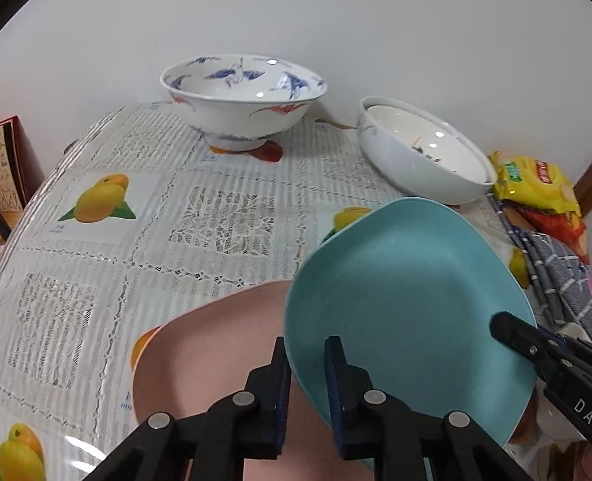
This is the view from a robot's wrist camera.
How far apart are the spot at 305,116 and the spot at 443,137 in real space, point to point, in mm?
208
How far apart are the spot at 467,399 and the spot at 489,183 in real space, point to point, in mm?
235
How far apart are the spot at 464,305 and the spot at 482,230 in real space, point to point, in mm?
218
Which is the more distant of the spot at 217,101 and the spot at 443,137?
spot at 443,137
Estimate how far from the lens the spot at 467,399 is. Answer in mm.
118
